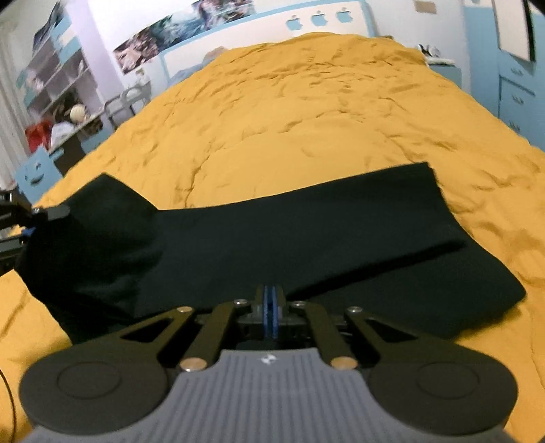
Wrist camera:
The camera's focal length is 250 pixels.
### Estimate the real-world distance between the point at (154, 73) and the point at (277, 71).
4.5 feet

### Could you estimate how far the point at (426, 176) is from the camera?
0.7 feet

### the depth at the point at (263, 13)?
4.4 feet

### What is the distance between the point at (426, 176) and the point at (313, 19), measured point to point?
5.6 feet

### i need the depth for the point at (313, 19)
4.3 feet

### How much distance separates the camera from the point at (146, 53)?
5.4 feet

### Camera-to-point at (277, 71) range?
3.4 feet

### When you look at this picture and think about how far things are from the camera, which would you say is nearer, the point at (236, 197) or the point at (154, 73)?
the point at (236, 197)

